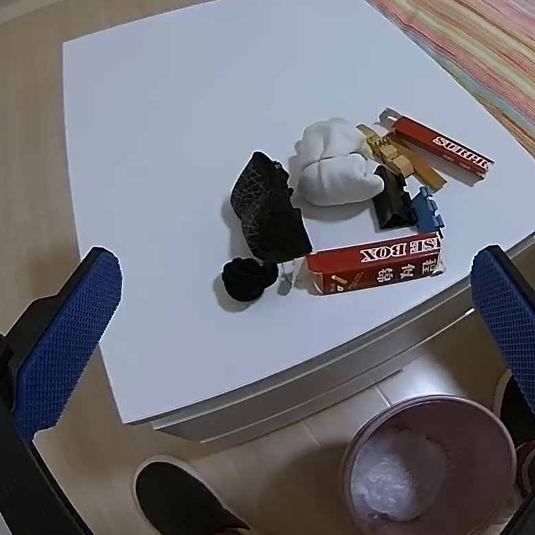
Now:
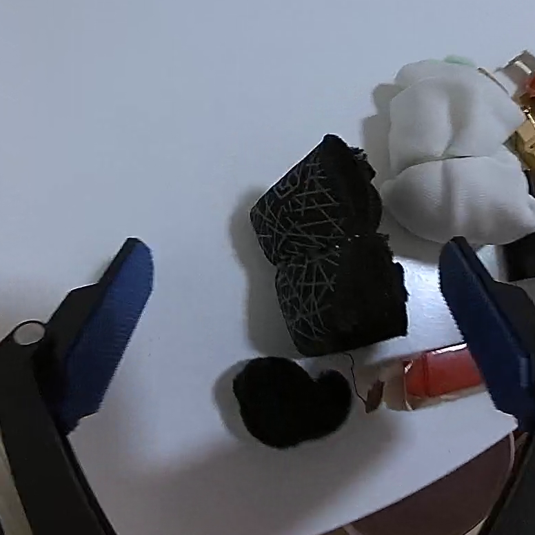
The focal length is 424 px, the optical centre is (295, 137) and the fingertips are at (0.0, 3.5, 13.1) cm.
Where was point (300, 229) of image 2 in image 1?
[246, 201]
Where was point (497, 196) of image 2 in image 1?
[343, 171]
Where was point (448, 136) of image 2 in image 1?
[322, 151]
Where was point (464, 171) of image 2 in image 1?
[326, 163]
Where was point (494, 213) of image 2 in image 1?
[343, 179]
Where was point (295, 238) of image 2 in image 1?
[246, 201]
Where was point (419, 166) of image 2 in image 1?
[308, 167]
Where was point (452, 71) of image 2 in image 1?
[324, 122]
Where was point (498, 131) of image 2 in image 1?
[348, 144]
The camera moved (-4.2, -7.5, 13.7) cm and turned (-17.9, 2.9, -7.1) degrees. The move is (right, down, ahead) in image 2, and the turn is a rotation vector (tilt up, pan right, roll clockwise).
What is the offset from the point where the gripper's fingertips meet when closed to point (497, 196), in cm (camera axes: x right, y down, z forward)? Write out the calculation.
In image 1: (343, 171)
Lens distortion: too large to triangulate
Depth by eye ≈ 11.6 cm
Right of the camera ≈ 6.0 cm
Down from the camera ≈ 1.8 cm
From the fingertips = (right, down, depth) - fingertips = (6.0, 1.8, 11.6) - (0.0, 3.5, 13.1) = (6.0, -1.7, -1.5) cm
Would closing now pinch that exact spot? no
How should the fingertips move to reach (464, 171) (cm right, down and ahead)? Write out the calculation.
In image 1: (326, 163)
Lens distortion: small
Corrected for the turn = (326, 163) rotated by (17.9, -2.9, 7.1) degrees = (310, 31)
Parallax in x = 310 - 464 = -154 px
Pixels from centre = 310 - 295 = 15 px
Depth = (focal length × move right - pixels from centre × move ahead) / parallax = (424 × (-4.2) - 15 × 13.7) / (-154) = (-1780.8 - 205.5) / (-154) = -1986.3 / (-154) = 12.9 cm
Right of the camera ≈ 5.4 cm
Down from the camera ≈ 1.1 cm
From the fingertips = (right, down, depth) - fingertips = (5.4, 1.1, 12.9) - (0.0, 3.5, 13.1) = (5.4, -2.4, -0.2) cm
Would closing now pinch that exact spot? no
